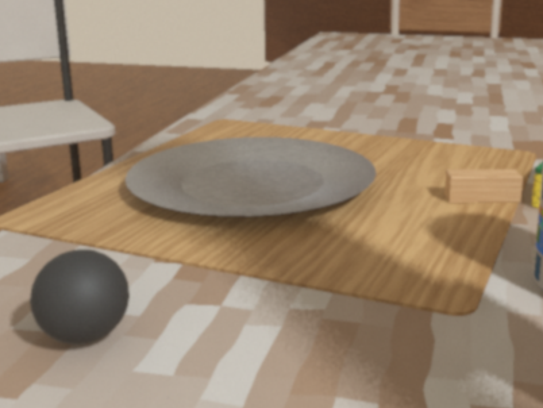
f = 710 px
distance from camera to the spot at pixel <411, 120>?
0.949 meters
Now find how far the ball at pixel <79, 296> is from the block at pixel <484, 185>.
0.381 meters
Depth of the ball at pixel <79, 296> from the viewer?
0.422 meters
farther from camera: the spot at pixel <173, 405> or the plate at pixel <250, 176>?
the plate at pixel <250, 176>
